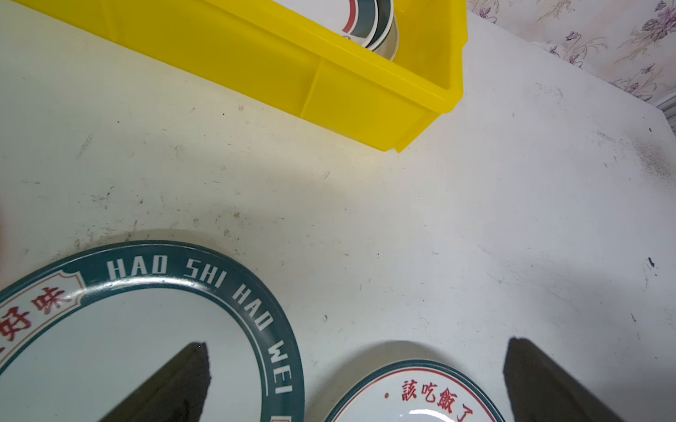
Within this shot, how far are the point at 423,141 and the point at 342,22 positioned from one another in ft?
0.458

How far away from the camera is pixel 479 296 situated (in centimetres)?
28.6

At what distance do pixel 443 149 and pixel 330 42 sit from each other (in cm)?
19.0

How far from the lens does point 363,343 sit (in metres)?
0.238

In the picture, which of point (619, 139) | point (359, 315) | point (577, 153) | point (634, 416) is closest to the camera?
point (359, 315)

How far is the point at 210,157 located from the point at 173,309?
0.106 metres

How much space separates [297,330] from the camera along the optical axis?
22.7 centimetres

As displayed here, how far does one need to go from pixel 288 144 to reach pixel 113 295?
0.155 metres

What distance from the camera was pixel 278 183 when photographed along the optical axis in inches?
10.11

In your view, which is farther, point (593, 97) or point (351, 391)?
point (593, 97)

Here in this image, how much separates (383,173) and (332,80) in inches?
4.02

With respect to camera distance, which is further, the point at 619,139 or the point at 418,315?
the point at 619,139

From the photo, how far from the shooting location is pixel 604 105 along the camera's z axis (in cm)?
51.7

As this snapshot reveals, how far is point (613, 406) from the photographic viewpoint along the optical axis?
295 mm

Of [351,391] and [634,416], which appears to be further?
[634,416]

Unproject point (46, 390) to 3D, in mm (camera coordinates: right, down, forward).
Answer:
(-146, 84, 173)

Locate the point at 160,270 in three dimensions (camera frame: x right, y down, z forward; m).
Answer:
(-0.108, 0.033, 0.200)

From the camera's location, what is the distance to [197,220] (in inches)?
8.97

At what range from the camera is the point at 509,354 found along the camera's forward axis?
0.309 feet

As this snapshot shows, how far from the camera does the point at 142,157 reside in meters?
0.229

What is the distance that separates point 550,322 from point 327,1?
1.198ft

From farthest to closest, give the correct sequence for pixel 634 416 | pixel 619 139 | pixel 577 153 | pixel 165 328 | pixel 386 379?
1. pixel 619 139
2. pixel 577 153
3. pixel 634 416
4. pixel 386 379
5. pixel 165 328

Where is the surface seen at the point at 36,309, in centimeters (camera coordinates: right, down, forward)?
(-15.7, 4.7, 17.6)
